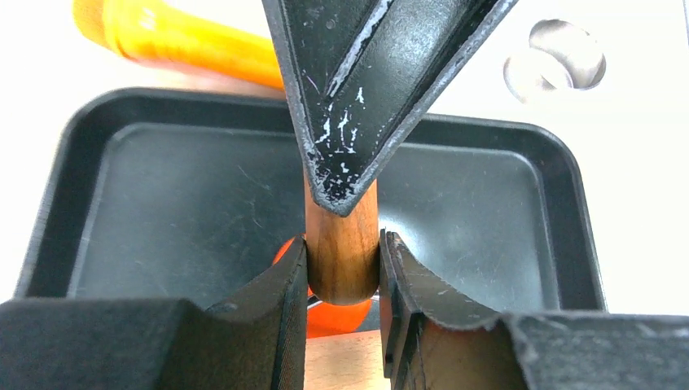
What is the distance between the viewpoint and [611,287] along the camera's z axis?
25.1 centimetres

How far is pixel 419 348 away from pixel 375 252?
0.06 metres

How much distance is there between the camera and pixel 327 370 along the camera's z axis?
0.15 m

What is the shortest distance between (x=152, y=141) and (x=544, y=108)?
0.30 metres

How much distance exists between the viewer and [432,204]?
25.3 cm

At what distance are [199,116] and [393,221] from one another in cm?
15.2

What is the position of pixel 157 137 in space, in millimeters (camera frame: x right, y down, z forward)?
(-129, -40, 243)

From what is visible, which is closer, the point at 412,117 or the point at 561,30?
the point at 412,117

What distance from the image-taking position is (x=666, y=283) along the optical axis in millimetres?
257

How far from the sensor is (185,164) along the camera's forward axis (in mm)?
240

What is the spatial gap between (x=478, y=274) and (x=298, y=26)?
8.20 inches

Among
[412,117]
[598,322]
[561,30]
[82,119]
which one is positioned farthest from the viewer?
[561,30]

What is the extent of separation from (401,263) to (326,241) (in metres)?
0.03

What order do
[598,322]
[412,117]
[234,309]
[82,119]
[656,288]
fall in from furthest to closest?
[656,288] > [82,119] > [412,117] > [234,309] > [598,322]

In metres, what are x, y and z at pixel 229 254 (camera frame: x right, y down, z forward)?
(-0.074, 0.038, 0.226)

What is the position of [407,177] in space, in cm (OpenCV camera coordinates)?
(4.6, -1.3, 25.8)

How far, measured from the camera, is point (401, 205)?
0.25 metres

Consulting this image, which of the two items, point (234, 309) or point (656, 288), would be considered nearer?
point (234, 309)

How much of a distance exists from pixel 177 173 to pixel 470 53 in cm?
21.1

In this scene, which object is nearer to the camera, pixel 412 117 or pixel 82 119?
pixel 412 117

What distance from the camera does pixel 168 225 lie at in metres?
0.23

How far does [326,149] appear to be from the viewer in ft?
0.34

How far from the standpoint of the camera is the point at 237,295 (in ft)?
0.27
